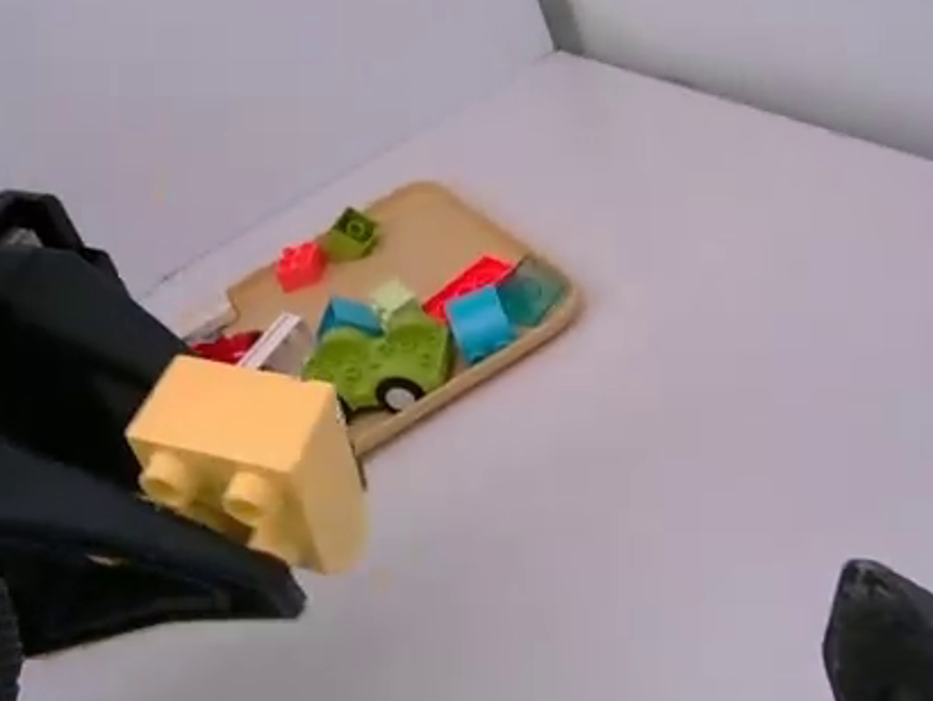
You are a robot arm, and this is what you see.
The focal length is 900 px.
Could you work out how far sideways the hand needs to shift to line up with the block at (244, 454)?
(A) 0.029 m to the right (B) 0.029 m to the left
B

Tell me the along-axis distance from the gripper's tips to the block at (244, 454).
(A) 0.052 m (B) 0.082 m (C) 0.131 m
A

